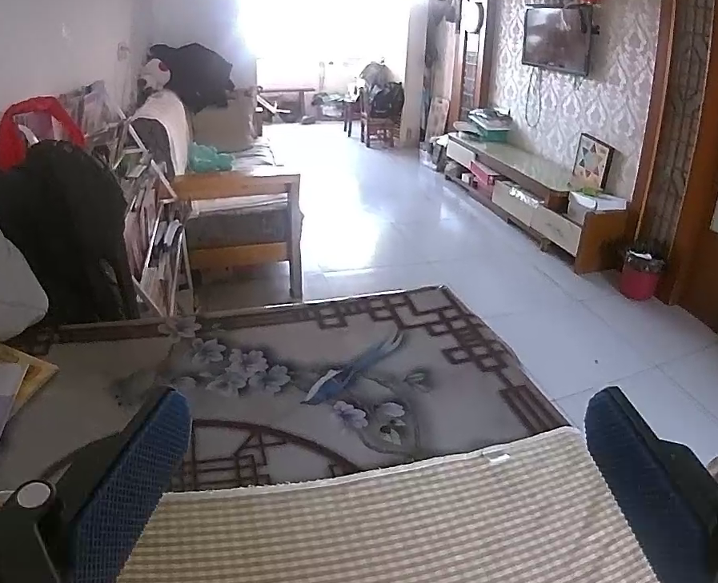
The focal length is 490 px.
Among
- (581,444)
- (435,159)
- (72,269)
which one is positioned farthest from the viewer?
(435,159)

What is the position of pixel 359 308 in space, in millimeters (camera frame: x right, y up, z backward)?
(0, -27, -786)

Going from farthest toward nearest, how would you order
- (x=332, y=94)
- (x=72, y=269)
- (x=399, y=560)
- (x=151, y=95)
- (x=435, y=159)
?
(x=332, y=94)
(x=435, y=159)
(x=151, y=95)
(x=72, y=269)
(x=399, y=560)

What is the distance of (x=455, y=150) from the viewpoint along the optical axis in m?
3.799

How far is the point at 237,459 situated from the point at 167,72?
3.036 m

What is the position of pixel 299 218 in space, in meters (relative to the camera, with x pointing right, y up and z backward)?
(-0.260, 0.315, -2.128)

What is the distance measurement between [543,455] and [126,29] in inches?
107.90

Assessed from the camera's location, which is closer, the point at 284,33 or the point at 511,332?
the point at 511,332

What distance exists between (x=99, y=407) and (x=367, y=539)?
1.207 ft

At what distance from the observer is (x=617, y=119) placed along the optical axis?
251.2 centimetres

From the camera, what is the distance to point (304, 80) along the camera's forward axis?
199.97 inches

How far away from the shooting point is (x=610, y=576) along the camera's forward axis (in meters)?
0.361

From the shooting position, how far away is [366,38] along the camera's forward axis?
4.935 m

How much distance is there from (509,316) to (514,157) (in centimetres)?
156.1

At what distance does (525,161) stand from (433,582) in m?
3.208

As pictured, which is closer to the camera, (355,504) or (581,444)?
(355,504)

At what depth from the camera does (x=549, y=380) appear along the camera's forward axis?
5.832 ft

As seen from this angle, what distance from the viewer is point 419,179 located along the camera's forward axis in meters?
3.985

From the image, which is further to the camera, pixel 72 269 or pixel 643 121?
pixel 643 121

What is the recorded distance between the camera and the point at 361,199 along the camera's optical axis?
3.482 m

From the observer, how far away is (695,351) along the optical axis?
6.202 feet

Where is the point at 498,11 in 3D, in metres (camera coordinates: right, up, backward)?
(1.124, 2.286, -3.455)

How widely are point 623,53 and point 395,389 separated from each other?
2.728m
